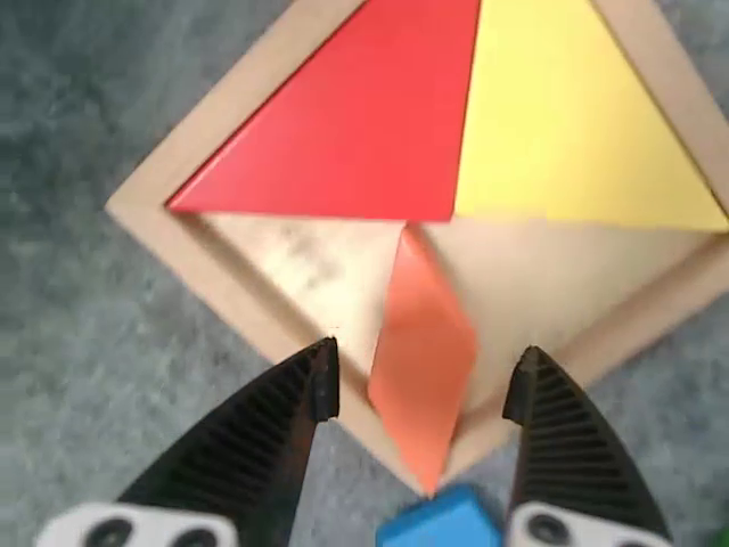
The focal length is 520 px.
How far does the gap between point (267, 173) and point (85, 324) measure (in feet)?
0.228

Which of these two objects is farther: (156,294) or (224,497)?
(156,294)

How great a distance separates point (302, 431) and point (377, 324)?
48 mm

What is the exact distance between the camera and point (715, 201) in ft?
0.424

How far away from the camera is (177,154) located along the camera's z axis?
0.410ft

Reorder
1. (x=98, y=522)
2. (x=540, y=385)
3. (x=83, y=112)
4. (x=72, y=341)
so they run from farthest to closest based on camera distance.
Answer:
1. (x=72, y=341)
2. (x=83, y=112)
3. (x=540, y=385)
4. (x=98, y=522)

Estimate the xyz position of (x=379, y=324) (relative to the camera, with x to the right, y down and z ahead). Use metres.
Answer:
(0.006, 0.016, 0.146)

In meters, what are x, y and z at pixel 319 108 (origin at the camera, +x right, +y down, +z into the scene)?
(-0.009, -0.038, 0.123)

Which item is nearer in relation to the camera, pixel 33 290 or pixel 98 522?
pixel 98 522

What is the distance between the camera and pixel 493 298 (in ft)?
0.467

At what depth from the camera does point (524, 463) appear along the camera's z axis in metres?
0.086

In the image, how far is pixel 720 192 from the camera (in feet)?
0.418

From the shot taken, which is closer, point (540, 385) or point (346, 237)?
point (540, 385)

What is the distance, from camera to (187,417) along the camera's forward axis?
0.158 m

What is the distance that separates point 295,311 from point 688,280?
104 mm

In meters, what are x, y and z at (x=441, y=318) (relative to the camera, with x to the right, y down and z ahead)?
(0.022, 0.014, 0.136)

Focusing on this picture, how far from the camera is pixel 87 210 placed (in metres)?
0.136

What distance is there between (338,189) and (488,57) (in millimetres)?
46

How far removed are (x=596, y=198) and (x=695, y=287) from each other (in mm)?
35

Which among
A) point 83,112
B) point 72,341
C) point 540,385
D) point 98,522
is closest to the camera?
point 98,522

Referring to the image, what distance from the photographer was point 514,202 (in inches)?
5.17

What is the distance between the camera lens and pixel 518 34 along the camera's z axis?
117 mm

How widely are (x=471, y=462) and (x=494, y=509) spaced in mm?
28
